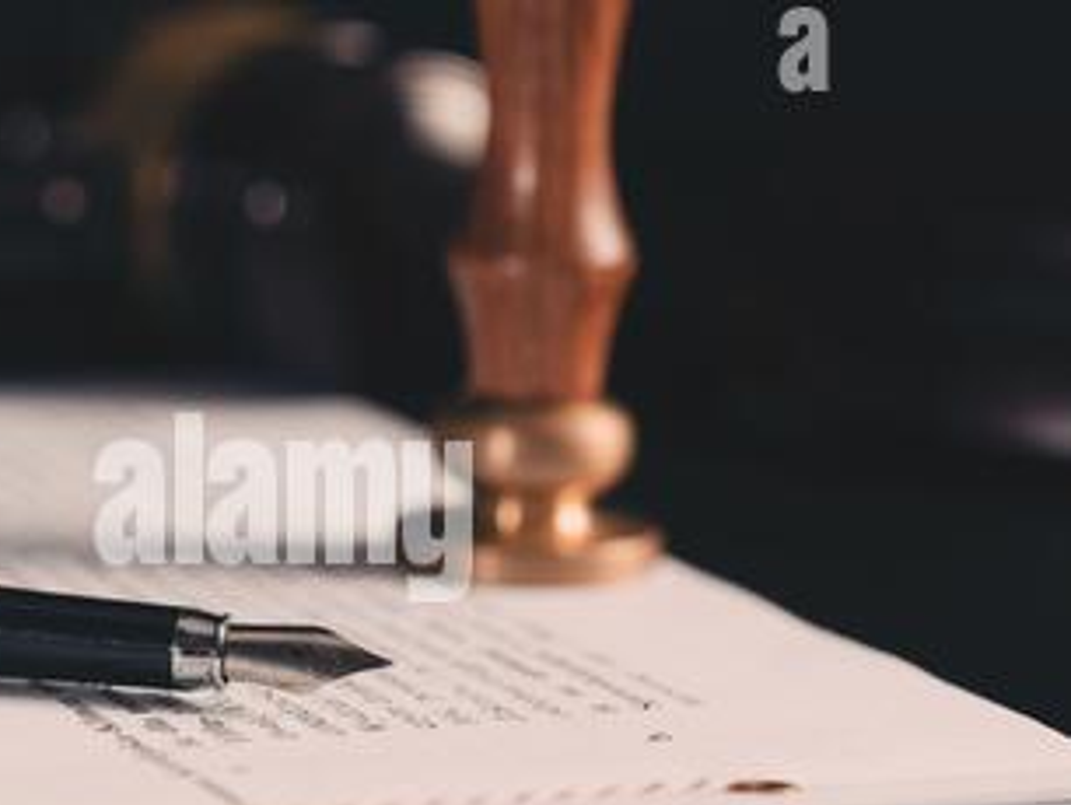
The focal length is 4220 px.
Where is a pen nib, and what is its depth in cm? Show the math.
Pixel: (292, 656)
Endpoints: (225, 652), (386, 663)
Span in pixels = √((386 − 225)² + (663 − 652)²) = 161 px
Actual span ≈ 1.7 cm
Distance = focal length × actual span / span in pixels = 4220 × 1.7 / 161 = 44.6 cm
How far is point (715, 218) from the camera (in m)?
0.597
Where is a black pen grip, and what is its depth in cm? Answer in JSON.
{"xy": [78, 638], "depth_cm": 43.1}
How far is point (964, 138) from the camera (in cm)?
58.6
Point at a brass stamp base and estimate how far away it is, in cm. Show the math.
Pixel: (551, 491)
Endpoints: (491, 404), (610, 582)
Span in pixels = √((610 − 491)² + (582 − 404)²) = 214 px
Actual span ≈ 2.5 cm
Distance = focal length × actual span / span in pixels = 4220 × 2.5 / 214 = 49.3 cm
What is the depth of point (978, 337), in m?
0.546
